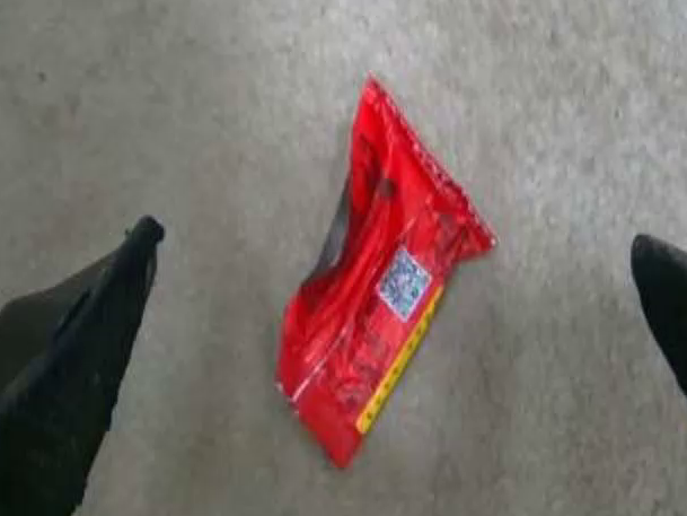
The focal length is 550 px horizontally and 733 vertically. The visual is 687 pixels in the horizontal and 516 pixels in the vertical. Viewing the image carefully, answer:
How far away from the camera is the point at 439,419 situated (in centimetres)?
16.6

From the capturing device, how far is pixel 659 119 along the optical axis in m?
0.181

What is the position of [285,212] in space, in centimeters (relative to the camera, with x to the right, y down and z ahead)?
(-1.9, -1.1, 18.1)

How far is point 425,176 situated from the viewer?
0.548ft

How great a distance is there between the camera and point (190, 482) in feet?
0.546

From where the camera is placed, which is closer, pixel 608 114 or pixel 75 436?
pixel 75 436

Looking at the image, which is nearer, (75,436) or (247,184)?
(75,436)

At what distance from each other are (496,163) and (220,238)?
9.2cm

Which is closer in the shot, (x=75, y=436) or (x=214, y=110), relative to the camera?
(x=75, y=436)

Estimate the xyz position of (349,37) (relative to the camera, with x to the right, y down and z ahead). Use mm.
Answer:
(2, -57, 192)

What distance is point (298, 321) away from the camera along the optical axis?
161mm

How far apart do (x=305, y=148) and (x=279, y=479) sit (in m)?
0.080

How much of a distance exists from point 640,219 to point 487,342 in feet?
0.192

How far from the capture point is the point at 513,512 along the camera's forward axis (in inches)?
6.30

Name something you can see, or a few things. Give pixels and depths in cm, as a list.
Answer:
- red wrapper [376, 305]: 16.0 cm

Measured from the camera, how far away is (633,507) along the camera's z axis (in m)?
0.159

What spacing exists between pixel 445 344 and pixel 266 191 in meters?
0.069

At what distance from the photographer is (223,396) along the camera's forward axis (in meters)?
0.171
